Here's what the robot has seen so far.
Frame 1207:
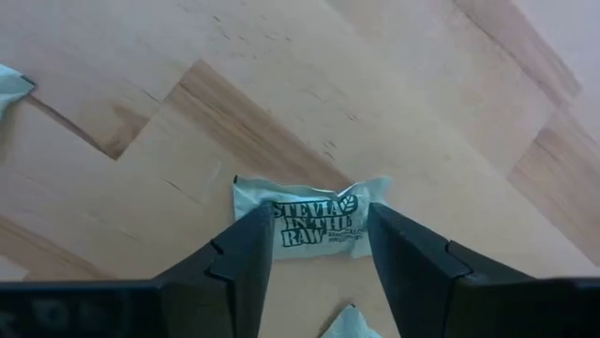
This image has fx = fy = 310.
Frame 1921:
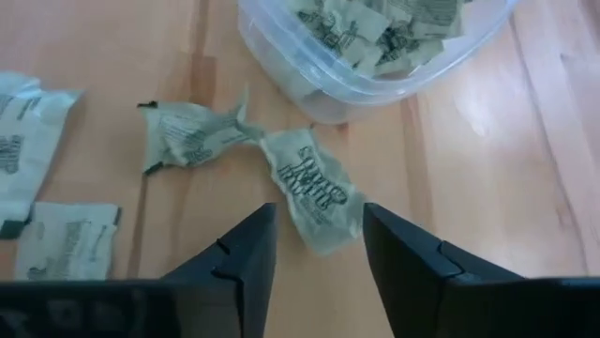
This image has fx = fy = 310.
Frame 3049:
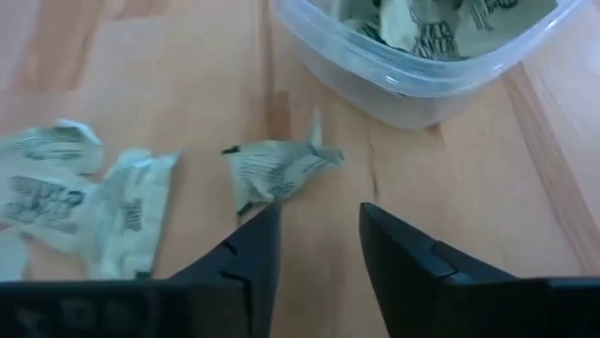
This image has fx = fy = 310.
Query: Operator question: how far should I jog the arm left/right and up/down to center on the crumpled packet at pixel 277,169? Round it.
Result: 0.02 m left, then 0.01 m up
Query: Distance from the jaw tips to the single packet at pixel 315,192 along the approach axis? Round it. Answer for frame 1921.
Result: 0.02 m
